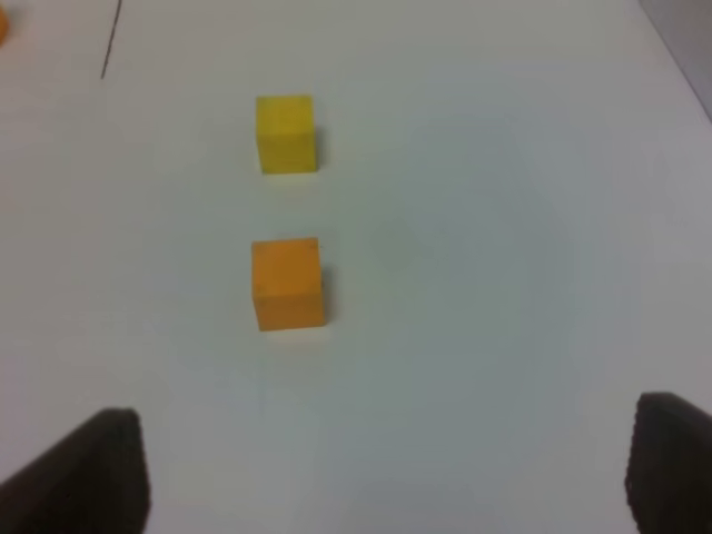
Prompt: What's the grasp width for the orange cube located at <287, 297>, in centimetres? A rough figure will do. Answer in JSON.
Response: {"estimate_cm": 4}

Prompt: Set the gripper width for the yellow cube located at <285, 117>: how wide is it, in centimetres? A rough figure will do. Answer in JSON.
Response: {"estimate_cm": 4}

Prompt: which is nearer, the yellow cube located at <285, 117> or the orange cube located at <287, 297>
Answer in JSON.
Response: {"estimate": "orange cube"}

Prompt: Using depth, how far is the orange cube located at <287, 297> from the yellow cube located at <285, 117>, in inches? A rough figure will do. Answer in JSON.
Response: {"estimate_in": 6}

